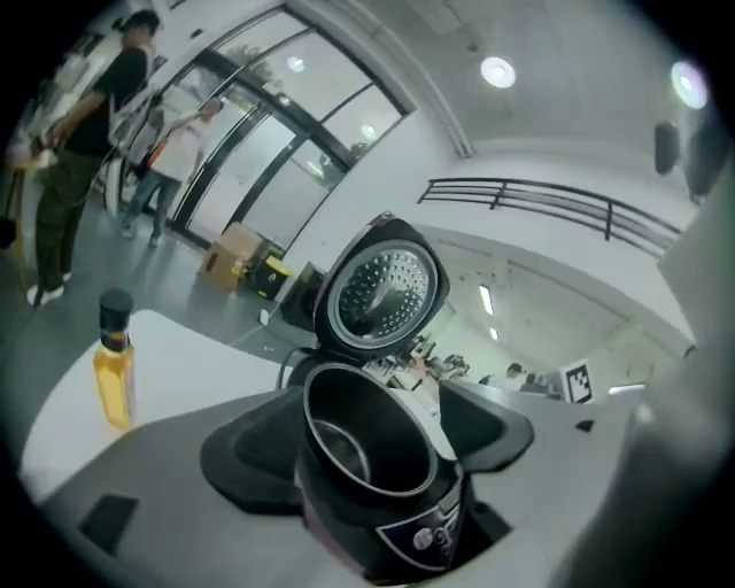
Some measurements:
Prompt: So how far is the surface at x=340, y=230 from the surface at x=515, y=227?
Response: 255 centimetres

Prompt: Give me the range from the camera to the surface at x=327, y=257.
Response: 295 centimetres

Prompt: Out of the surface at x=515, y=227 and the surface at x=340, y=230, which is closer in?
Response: The surface at x=515, y=227

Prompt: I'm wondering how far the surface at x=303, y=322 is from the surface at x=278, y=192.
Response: 209 centimetres

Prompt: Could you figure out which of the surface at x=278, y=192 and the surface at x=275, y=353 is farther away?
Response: The surface at x=278, y=192

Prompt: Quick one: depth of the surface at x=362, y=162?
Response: 251 centimetres

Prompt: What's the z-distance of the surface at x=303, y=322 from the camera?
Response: 232 centimetres

